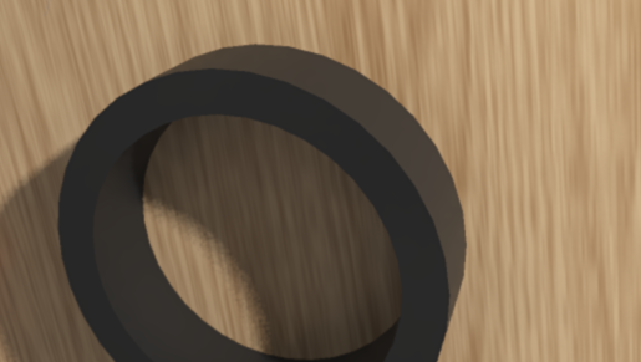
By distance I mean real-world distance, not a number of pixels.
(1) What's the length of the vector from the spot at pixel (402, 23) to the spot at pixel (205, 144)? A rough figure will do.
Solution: Just about 59 millimeters.
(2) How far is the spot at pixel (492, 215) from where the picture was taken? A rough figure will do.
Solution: Maybe 181 millimeters.
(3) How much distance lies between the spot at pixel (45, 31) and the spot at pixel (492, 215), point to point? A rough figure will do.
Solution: It comes to 121 millimeters.
